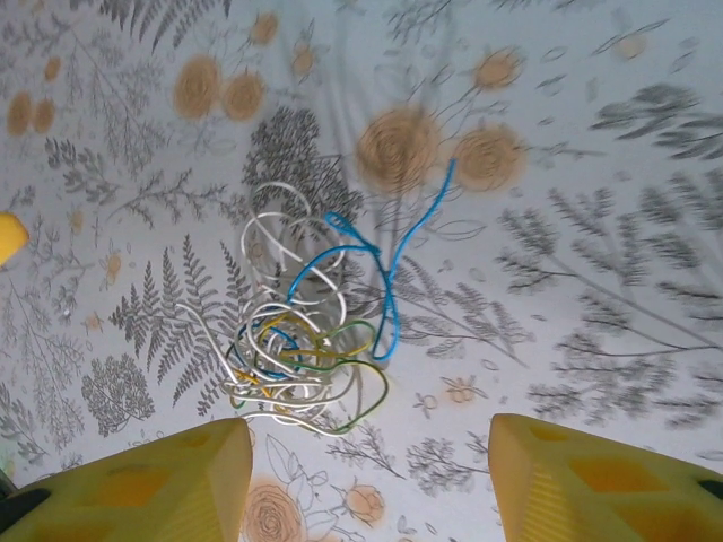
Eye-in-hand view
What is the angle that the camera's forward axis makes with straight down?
28 deg

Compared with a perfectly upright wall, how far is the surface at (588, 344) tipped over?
90 deg

